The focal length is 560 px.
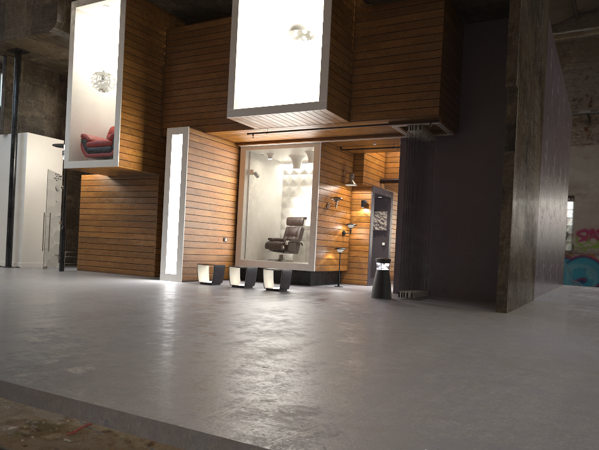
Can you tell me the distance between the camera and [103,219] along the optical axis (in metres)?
12.9

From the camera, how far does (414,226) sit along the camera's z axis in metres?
9.75

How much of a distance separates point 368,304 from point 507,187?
2.62m

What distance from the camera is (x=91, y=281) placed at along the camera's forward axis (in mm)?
9951

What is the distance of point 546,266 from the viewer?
13379 mm

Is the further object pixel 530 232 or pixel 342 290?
pixel 342 290

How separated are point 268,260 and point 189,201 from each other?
261 centimetres

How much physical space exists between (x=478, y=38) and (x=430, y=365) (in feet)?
27.0

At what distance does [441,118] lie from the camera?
941cm

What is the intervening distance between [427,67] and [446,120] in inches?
37.3

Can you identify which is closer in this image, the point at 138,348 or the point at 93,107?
the point at 138,348

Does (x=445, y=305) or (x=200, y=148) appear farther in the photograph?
(x=200, y=148)

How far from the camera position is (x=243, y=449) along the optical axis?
2.15m

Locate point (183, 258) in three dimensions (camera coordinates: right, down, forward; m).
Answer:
(-2.31, 0.67, 11.08)

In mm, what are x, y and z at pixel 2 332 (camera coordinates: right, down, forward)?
(-2319, 841, 4314)

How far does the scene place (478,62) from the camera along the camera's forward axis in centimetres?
1039

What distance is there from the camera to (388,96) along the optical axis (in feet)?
31.8

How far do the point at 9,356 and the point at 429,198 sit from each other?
8065 millimetres

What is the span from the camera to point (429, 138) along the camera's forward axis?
33.0ft

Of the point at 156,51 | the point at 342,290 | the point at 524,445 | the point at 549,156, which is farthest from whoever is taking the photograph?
the point at 549,156

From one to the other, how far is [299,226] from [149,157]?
3732 mm

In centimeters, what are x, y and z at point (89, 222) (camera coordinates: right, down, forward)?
(-491, -6, 1310)

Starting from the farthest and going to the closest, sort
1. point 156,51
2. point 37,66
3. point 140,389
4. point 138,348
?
point 37,66 → point 156,51 → point 138,348 → point 140,389
